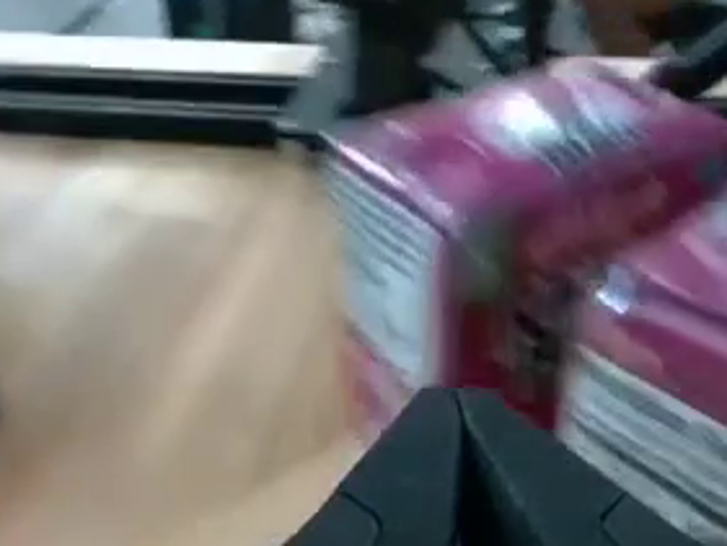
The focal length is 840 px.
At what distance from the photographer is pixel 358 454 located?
257 mm

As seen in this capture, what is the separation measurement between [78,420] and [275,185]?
0.660ft

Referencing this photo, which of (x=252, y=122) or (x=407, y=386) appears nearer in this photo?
(x=407, y=386)

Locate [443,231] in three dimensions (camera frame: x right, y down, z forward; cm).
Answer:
(1.4, -0.7, 14.5)

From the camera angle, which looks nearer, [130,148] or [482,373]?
[482,373]

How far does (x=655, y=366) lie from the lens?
121 mm

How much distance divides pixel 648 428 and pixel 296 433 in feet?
0.73

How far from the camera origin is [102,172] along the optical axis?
519 mm

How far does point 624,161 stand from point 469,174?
0.098ft

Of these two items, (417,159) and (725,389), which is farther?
(417,159)

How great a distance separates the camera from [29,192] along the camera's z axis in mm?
500

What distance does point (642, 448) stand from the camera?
4.99 inches

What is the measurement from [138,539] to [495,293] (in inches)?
7.72

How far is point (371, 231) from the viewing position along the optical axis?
164mm

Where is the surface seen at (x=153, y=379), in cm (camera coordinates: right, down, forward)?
(-9.0, 4.6, 36.1)

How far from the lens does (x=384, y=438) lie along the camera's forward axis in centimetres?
8.7

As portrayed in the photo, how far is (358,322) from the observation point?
185mm

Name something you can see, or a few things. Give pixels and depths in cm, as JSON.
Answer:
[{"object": "pink boxes", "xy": [694, 327], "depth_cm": 11.7}]
